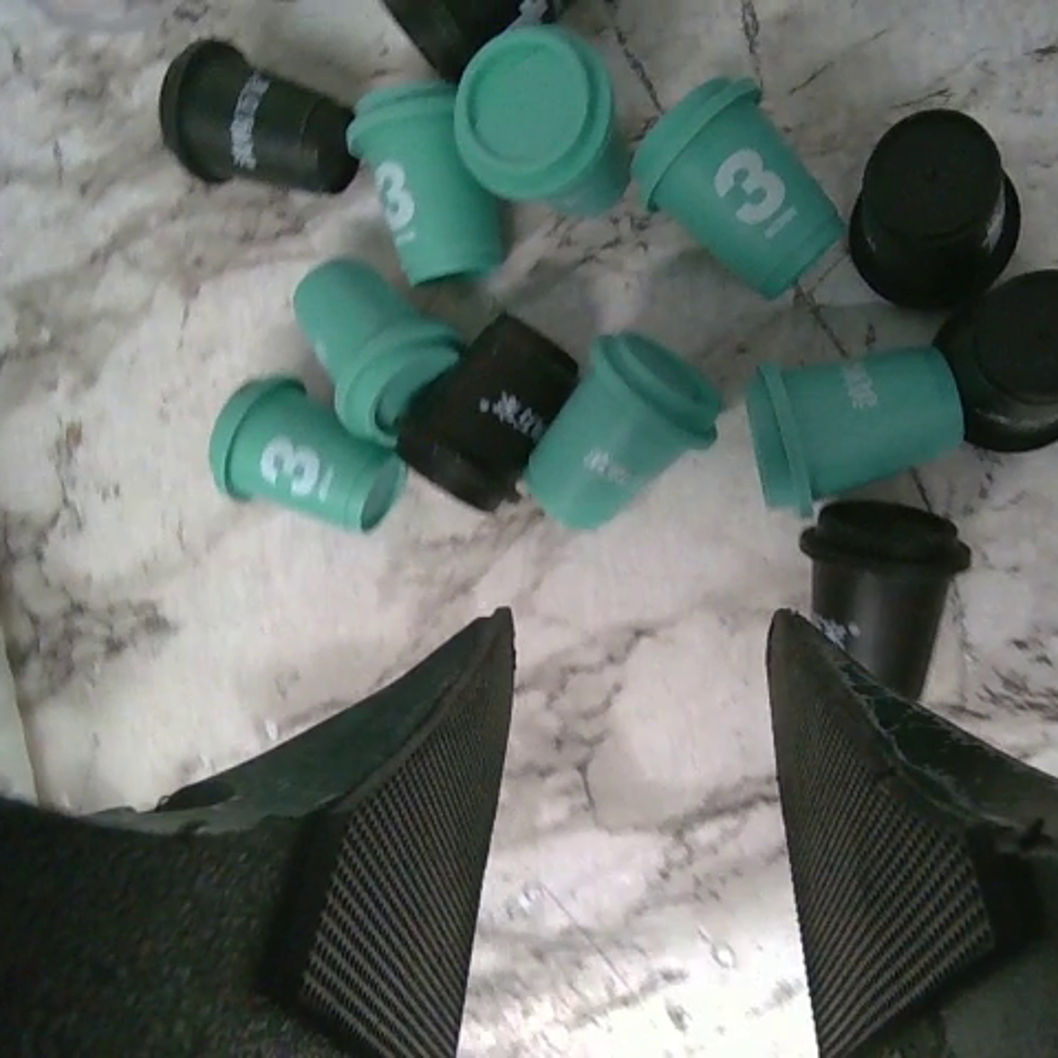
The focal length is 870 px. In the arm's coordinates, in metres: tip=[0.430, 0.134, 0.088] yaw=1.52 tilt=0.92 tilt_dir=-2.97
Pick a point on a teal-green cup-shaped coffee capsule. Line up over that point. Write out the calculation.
Teal-green cup-shaped coffee capsule: pixel (715, 164)
Going straight down, the gripper lands at: (713, 608)
Error right in the picture: about 0.008 m
Error up in the picture: about 0.098 m
Picture right, in the arm's axes = (cos(yaw), sin(yaw)) = (cos(1.52), sin(1.52)) = (0.051, 0.999)
Picture up, in the arm's axes = (-sin(yaw), cos(yaw)) = (-0.999, 0.051)
Move = error right * picture right + error up * picture up = 0.008 * (0.051, 0.999) + 0.098 * (-0.999, 0.051) = (-0.097, 0.013) m
Target = tip + move = (0.430, 0.134) + (-0.097, 0.013) = (0.333, 0.147) m
Length of the move = sqrt((-0.097)^2 + 0.013^2) = 0.098 m
Already lined up (within 0.02 m)? 0.098 >= 0.02, so no
